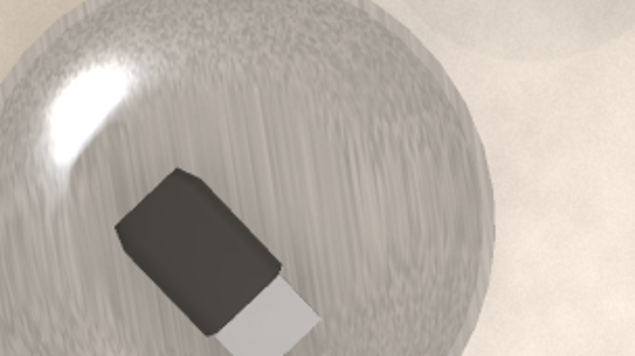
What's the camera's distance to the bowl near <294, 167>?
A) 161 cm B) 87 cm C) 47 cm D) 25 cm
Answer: D
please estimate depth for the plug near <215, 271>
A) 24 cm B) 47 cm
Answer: A
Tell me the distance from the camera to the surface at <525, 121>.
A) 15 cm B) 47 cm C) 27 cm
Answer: C
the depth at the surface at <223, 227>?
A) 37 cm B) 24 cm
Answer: B
